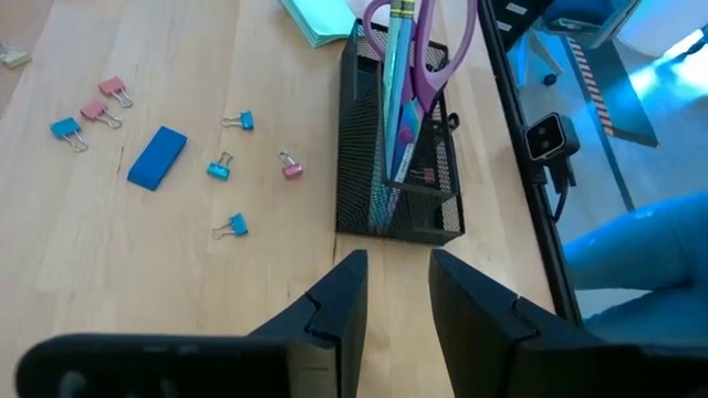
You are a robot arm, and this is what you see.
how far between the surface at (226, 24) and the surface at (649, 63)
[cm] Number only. 356.3
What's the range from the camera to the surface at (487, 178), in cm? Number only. 39.4
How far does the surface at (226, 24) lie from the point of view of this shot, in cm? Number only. 34.4
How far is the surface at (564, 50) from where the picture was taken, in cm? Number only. 234.1
